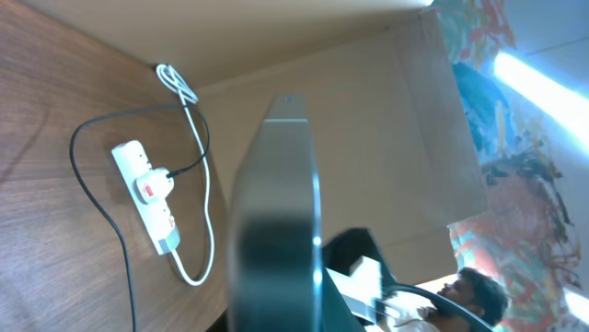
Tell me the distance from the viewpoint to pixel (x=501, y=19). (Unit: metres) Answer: Its depth is about 2.254 metres.
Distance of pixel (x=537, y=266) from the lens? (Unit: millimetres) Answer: 2300 millimetres or so.
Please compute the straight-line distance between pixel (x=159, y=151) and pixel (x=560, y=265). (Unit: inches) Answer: I'd say 116.5 inches.
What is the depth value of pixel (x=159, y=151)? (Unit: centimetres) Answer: Maybe 63.1 centimetres.
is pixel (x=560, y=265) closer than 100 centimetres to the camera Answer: no
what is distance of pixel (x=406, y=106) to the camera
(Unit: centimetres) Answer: I'd say 88.5 centimetres.
